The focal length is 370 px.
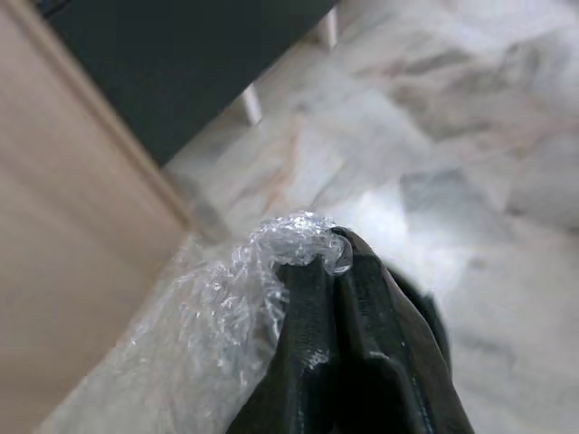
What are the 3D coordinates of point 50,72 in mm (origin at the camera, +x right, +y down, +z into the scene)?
(-247, -153, 375)

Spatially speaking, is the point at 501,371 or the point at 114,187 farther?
the point at 501,371

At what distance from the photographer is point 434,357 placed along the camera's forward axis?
62mm

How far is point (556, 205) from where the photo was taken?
0.820 m

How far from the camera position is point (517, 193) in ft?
2.764

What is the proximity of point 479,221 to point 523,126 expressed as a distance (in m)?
0.302

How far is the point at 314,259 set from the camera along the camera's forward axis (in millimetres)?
82

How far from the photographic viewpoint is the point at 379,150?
0.953 meters

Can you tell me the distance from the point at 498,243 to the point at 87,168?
792 millimetres

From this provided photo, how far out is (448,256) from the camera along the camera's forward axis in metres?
0.801

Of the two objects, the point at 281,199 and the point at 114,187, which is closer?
the point at 114,187

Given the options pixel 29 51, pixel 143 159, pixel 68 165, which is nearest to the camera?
pixel 29 51

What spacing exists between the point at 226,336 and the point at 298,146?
3.091 feet

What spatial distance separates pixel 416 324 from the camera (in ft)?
0.217

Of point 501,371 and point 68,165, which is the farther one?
point 501,371

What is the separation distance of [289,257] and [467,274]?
2.616 feet

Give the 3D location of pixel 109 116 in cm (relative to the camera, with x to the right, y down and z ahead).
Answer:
(-22.6, -13.1, 45.7)

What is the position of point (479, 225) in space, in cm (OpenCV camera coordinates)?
(41.8, 0.9, 82.2)

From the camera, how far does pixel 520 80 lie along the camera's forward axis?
0.996 m

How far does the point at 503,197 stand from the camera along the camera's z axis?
0.843m

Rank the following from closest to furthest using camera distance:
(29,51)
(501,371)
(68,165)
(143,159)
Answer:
(29,51)
(68,165)
(143,159)
(501,371)

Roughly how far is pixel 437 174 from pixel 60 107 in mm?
779

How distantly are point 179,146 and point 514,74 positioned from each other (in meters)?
0.914
